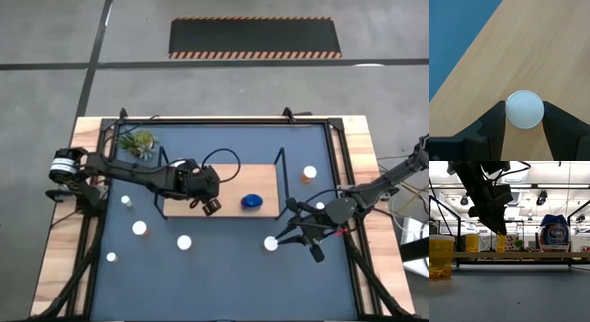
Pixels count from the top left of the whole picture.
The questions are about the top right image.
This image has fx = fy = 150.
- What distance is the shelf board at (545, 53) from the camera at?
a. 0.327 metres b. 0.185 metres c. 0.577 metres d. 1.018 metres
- b.
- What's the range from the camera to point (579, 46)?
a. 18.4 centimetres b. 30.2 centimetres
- a.
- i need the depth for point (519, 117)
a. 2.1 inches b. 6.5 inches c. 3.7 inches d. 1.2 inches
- c.
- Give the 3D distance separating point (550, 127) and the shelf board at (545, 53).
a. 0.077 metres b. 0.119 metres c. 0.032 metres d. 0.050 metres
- b.
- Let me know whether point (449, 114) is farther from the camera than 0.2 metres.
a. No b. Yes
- a.
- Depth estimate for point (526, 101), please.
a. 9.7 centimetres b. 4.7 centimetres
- a.
